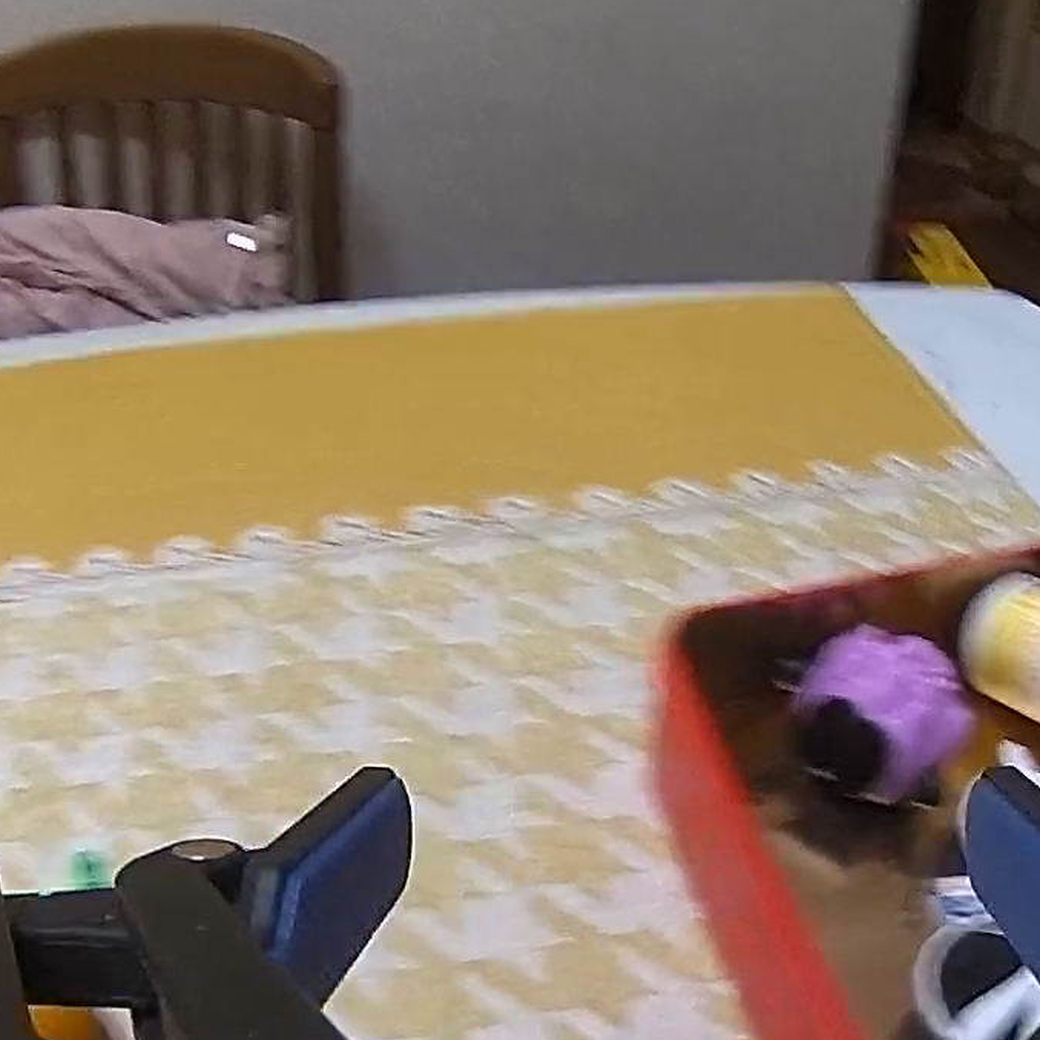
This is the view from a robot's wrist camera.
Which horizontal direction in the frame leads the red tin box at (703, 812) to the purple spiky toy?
right
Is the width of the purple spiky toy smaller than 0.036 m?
nope
